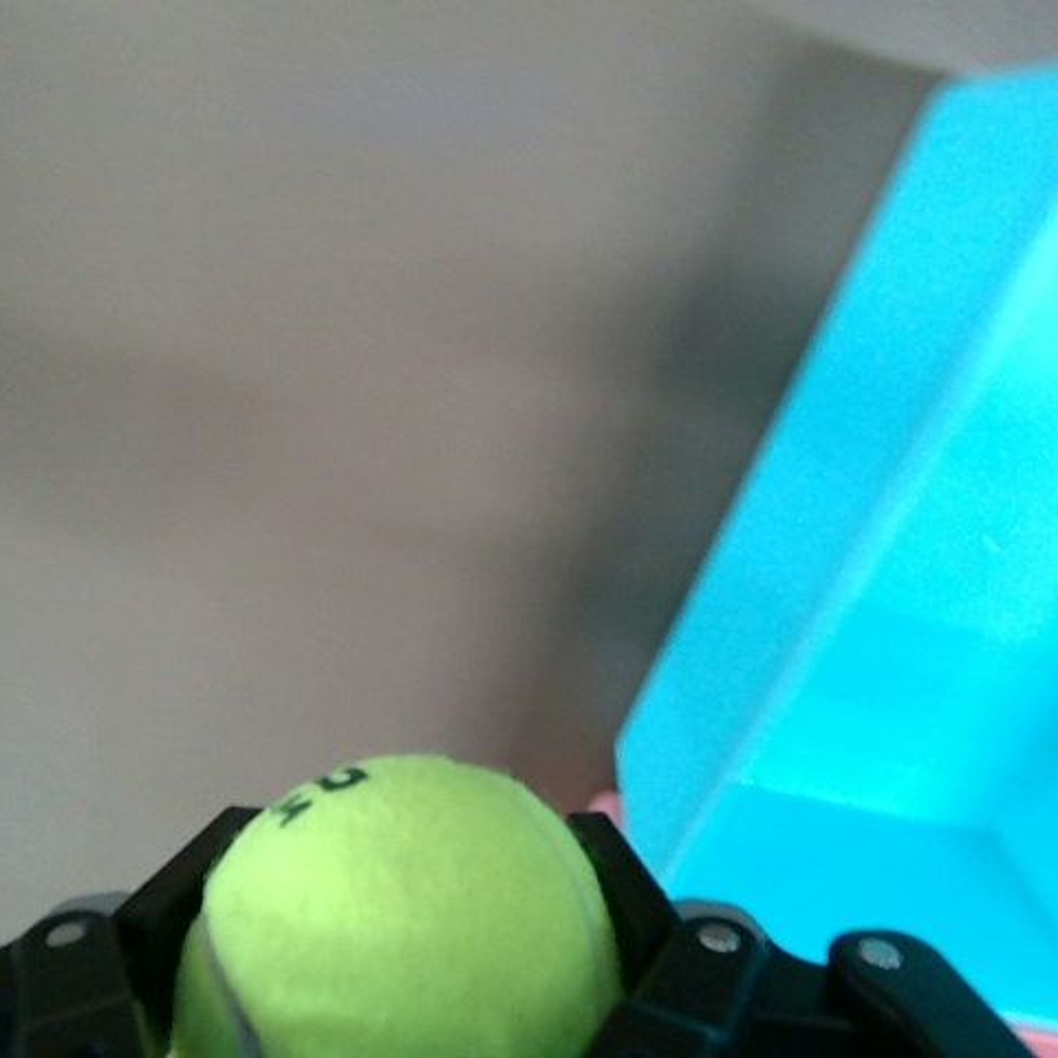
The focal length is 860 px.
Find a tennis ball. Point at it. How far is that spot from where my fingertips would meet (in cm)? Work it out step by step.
Where the fingertips would meet: at (423, 843), depth ≈ 16.4 cm
Tennis ball: at (406, 915), depth ≈ 10.6 cm
Forward = object depth - fingertip depth = 10.6 - 16.4 = -5.8 cm
Right of the fingertips ≈ 0.2 cm
Down from the fingertips ≈ -1.2 cm
Total distance = √(forward² + right² + down²) = √((-5.8)² + 0.2² + (-1.2)²) = 5.9 cm
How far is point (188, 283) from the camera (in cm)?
28.7
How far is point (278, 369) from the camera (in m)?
0.303
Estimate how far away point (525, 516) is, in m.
0.334
